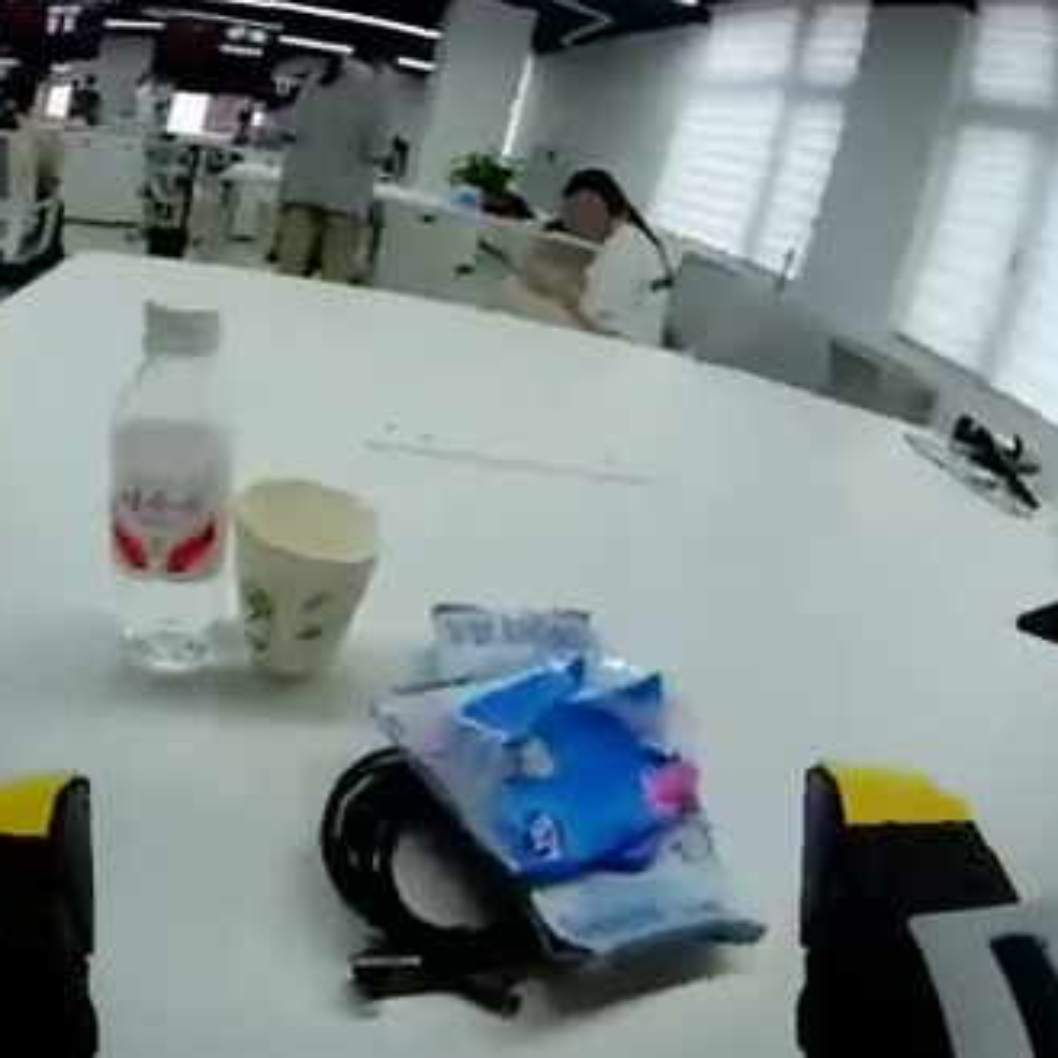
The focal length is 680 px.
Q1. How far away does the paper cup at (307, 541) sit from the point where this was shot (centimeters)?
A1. 30.9 centimeters

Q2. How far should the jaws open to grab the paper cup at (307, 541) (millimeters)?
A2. 60 millimeters

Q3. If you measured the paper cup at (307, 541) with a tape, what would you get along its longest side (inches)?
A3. 3.9 inches

